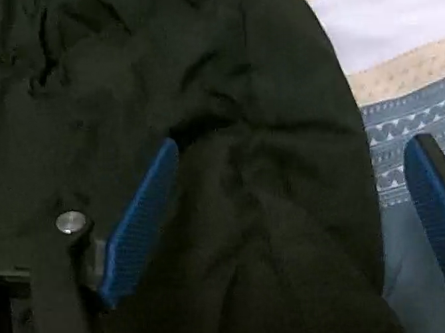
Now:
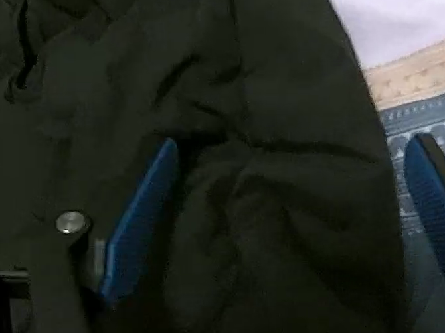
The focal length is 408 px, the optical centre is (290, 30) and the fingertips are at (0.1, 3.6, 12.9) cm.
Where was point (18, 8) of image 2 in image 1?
[37, 19]
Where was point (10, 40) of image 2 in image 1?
[30, 45]
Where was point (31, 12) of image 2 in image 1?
[51, 22]
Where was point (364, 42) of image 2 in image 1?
[344, 55]
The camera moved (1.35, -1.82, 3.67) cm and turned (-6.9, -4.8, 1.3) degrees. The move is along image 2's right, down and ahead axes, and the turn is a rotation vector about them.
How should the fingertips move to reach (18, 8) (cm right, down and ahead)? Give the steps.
In image 1: (37, 19)
Lens distortion: too large to triangulate
Depth by eye ≈ 18.5 cm
Right of the camera ≈ -14.8 cm
Down from the camera ≈ -1.2 cm
Offset = (right, down, depth) - fingertips = (-14.8, -1.2, 18.5) - (0.1, 3.6, 12.9) = (-14.9, -4.8, 5.6) cm
If I closed now, would that point be between the fingertips? no
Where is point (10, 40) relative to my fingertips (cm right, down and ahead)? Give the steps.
In image 1: (30, 45)
Lens distortion: too large to triangulate
Depth by eye ≈ 17.8 cm
Right of the camera ≈ -14.7 cm
Down from the camera ≈ 0.5 cm
Offset = (right, down, depth) - fingertips = (-14.7, 0.5, 17.8) - (0.1, 3.6, 12.9) = (-14.8, -3.1, 4.9) cm
If I closed now, would that point be between the fingertips? no
